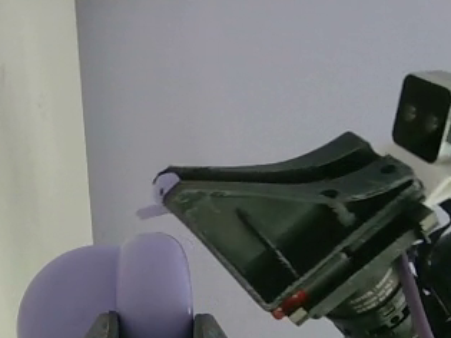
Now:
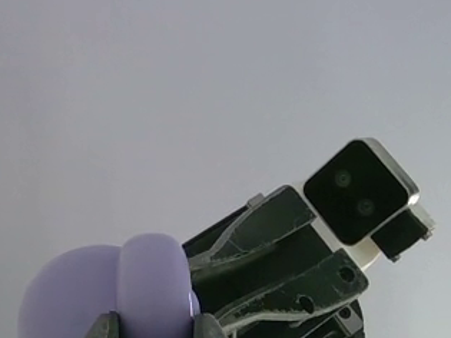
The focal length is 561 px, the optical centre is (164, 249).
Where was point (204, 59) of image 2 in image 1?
[347, 123]
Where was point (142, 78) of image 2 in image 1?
[288, 148]
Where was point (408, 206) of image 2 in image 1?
moved
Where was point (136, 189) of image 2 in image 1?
hidden
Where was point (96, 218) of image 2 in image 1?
hidden
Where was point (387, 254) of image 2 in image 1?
moved
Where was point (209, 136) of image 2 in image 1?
hidden
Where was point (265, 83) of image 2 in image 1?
hidden
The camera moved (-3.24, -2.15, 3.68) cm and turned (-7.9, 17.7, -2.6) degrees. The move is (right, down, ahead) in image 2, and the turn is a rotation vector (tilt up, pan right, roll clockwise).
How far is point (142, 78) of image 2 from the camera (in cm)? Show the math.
Same point in image 1: (288, 148)
Lens distortion: small
With the camera's turn undone = (288, 148) rotated by (7.9, -17.7, 2.6) degrees = (120, 70)
Shift in x = 120 - 142 = -22 px
Pixels from centre = 120 - 164 = -44 px
Depth = (focal length * move right - pixels from centre * move ahead) / shift = (561 * (-3.24) - (-44) * 3.68) / (-22) = (-1817.64 - (-161.92)) / (-22) = -1655.72 / (-22) = 75.3 cm
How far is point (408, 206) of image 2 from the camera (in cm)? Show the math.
Same point in image 1: it moved, so can't triangulate
Estimated depth: about 26.9 cm
